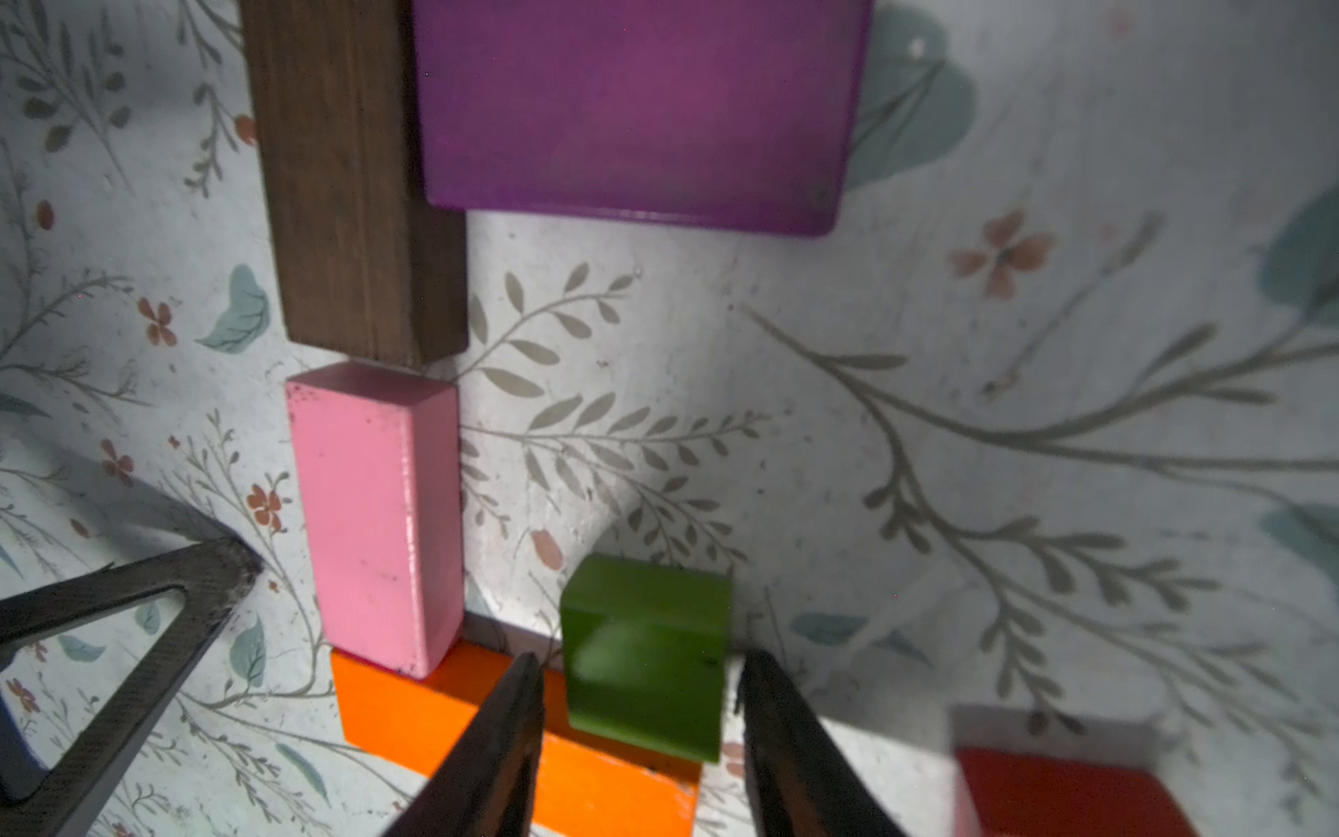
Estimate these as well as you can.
[INFO] farther from lens, the purple block near (671, 111) or the pink block near (374, 420): the pink block
[INFO] the green cube aperture needed: 29mm
